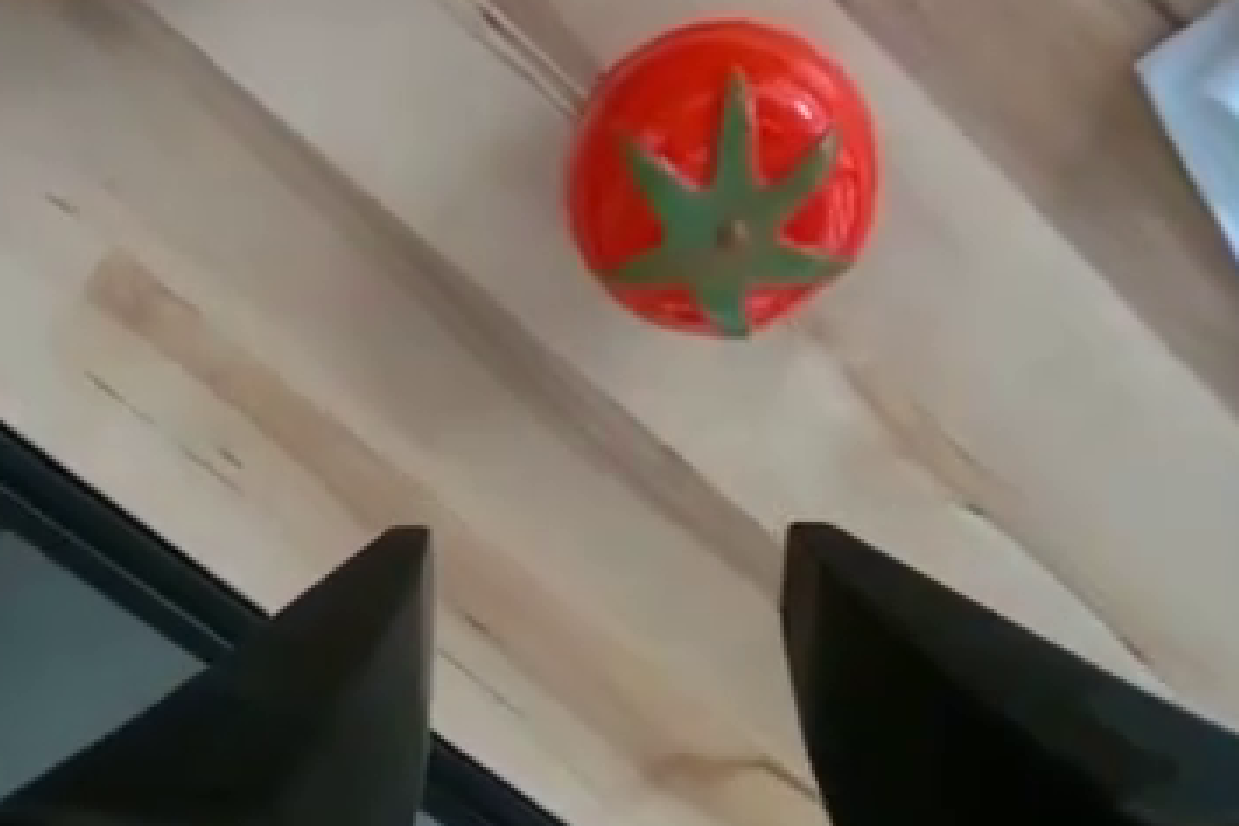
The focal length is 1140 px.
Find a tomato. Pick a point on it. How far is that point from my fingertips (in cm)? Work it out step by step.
Where the fingertips would meet: pixel (627, 570), depth ≈ 10.9 cm
Tomato: pixel (722, 152), depth ≈ 17.9 cm
Ahead = object depth - fingertip depth = 17.9 - 10.9 = 7.0 cm
Right of the fingertips ≈ 2.2 cm
Down from the fingertips ≈ -5.4 cm
Total distance = √(ahead² + right² + down²) = √(7.0² + 2.2² + (-5.4)²) = 9.1 cm
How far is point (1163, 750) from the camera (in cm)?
6.3
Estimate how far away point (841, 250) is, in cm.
19.0
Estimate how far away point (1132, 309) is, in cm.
23.8
